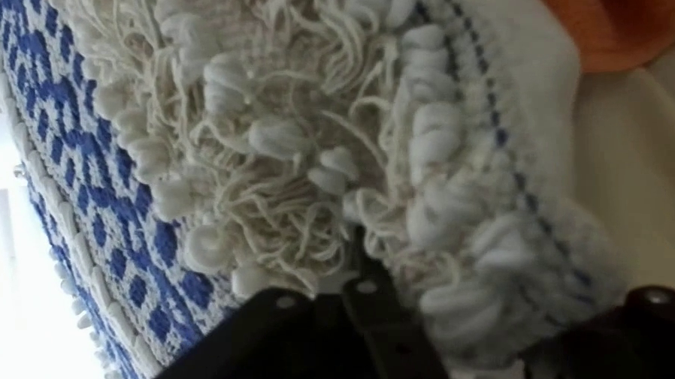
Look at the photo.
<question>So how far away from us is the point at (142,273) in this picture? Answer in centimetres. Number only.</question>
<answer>25.4</answer>
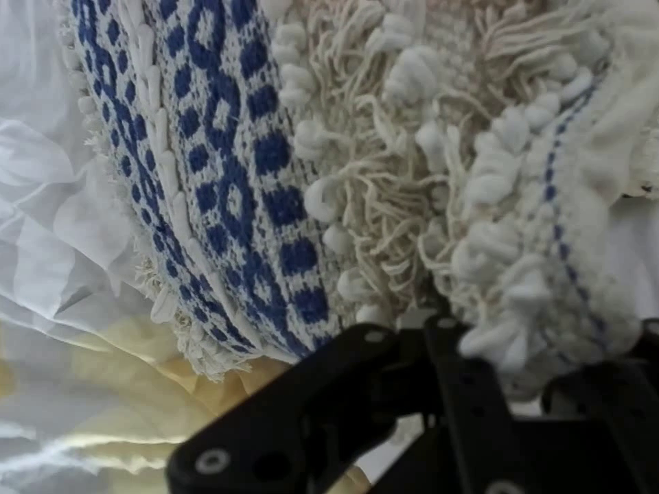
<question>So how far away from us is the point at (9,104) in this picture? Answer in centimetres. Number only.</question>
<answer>62.5</answer>
